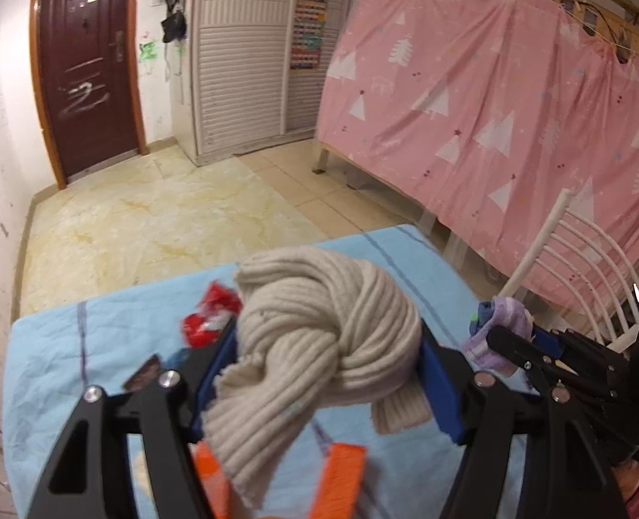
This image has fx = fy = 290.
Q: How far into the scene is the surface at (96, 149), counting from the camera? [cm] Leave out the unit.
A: 171
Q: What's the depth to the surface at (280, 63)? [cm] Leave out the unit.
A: 176
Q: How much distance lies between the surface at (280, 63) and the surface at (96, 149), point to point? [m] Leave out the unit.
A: 1.67
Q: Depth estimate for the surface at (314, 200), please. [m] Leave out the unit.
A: 1.74
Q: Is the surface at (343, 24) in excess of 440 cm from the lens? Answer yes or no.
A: No
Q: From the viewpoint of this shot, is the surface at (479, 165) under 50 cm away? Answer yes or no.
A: No
